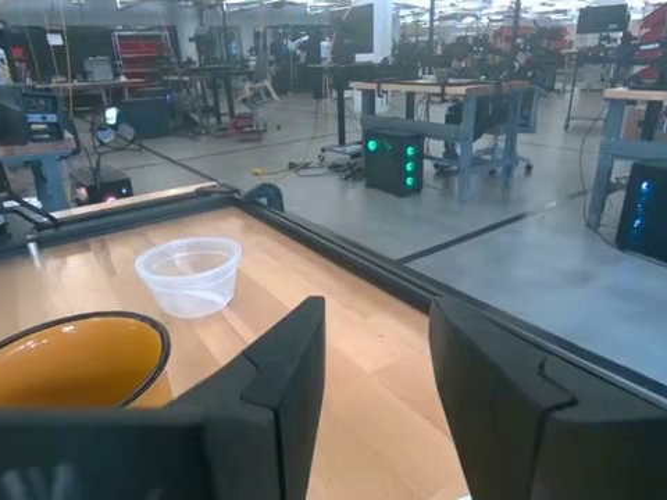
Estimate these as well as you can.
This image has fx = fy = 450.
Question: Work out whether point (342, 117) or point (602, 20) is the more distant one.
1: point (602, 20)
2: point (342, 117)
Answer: 2

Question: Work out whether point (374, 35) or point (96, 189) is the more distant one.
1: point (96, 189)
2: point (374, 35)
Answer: 2

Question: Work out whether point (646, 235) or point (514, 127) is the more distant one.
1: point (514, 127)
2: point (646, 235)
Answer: 1

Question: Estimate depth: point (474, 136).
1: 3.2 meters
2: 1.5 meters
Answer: 1

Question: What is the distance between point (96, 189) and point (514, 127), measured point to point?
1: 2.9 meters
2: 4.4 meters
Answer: 1

